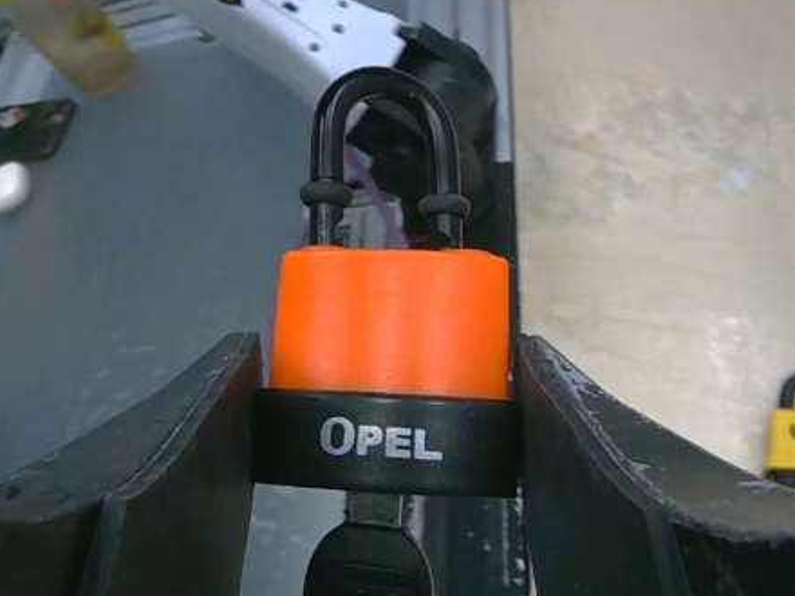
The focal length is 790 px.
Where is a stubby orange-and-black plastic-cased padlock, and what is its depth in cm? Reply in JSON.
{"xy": [383, 407], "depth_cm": 12.6}
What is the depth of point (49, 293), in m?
0.672
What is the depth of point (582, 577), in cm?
8.9
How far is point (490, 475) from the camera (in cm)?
12.6
